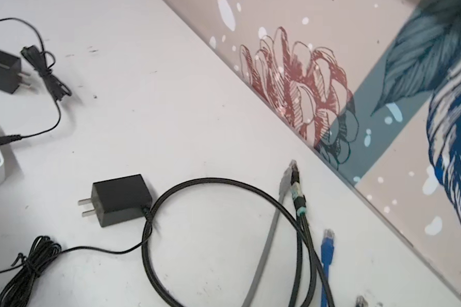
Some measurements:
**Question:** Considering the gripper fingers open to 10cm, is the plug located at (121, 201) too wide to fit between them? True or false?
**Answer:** False.

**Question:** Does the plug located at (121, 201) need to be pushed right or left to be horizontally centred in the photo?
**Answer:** right

